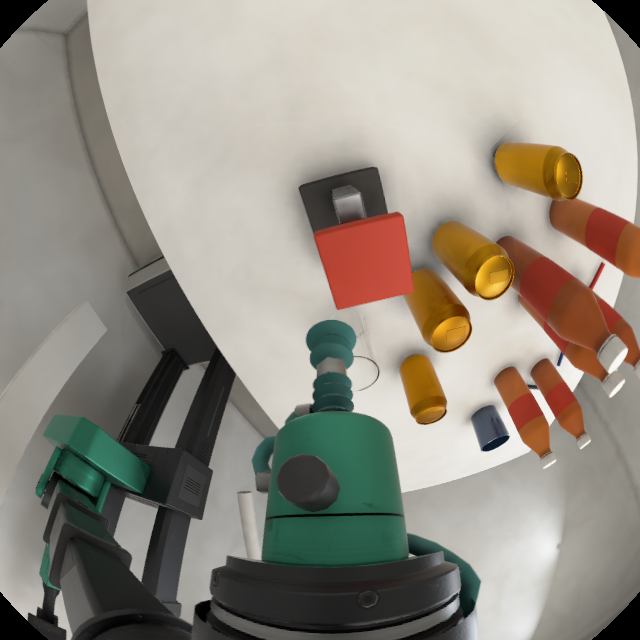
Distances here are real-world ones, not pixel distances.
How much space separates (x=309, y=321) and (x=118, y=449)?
1.916 ft

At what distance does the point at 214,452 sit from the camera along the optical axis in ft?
4.419

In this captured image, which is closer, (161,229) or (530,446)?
(161,229)

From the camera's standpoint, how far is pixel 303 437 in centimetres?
6.3

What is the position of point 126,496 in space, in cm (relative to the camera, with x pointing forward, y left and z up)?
(52.0, 64.7, -59.0)

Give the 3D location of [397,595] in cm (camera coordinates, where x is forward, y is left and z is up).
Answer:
(2.2, -1.3, -4.5)

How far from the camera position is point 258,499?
1.600 meters

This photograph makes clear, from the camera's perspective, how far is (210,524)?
1036 millimetres

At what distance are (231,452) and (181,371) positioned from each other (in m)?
0.794

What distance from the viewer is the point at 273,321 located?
388 millimetres

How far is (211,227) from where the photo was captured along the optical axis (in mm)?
300

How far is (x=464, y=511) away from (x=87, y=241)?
2959 mm

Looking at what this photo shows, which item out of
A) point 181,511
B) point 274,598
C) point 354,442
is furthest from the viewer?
point 181,511

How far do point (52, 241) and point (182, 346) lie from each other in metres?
0.789

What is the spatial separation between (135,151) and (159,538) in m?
0.798

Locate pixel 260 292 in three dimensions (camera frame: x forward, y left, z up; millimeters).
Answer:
(358, 86, 40)

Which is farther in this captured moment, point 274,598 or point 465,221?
point 465,221

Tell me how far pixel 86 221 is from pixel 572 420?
1.786 meters

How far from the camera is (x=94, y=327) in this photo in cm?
37.2

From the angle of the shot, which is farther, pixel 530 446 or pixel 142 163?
pixel 530 446

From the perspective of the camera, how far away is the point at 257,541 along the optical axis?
0.495 meters

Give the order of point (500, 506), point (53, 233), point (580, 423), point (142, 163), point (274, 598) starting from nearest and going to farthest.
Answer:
1. point (274, 598)
2. point (142, 163)
3. point (580, 423)
4. point (53, 233)
5. point (500, 506)

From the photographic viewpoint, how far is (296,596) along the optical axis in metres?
0.023
